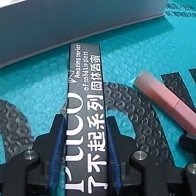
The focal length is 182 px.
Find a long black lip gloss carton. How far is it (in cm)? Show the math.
Pixel: (86, 92)
Edge pixels: (66, 121), (105, 121)
Span in the image = 105 - 66 = 39 px
Real span ~ 2.3 cm
Depth = focal length * real span / span in the image = 182 * 2.3 / 39 = 10.7 cm
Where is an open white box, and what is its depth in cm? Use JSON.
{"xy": [72, 27], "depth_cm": 15.9}
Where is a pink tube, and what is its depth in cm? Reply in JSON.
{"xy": [170, 107], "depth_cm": 13.1}
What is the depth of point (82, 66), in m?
0.132
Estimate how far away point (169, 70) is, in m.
0.166
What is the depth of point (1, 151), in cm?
10.9
